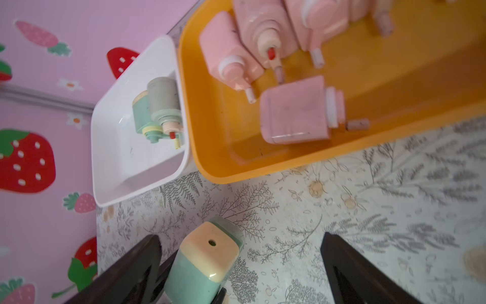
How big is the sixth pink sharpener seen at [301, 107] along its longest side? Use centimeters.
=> About 7.5 centimetres
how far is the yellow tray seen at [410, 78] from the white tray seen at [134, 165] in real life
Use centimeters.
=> About 55.5 centimetres
